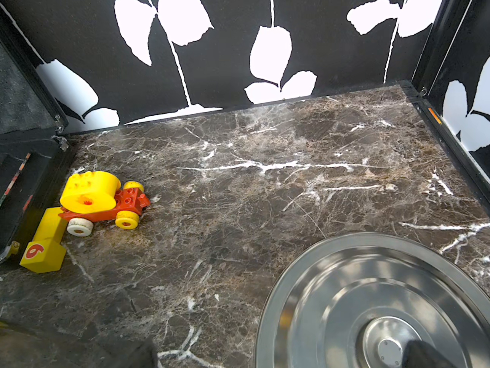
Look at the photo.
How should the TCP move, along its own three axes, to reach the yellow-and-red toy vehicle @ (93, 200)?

left: 0.233 m, down: 0.052 m and forward: 0.226 m

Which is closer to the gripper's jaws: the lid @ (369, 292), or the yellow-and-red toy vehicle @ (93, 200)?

the lid

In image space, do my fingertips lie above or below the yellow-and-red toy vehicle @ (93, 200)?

below

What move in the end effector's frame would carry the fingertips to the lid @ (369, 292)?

right: 0.099 m, down: 0.115 m and forward: 0.146 m

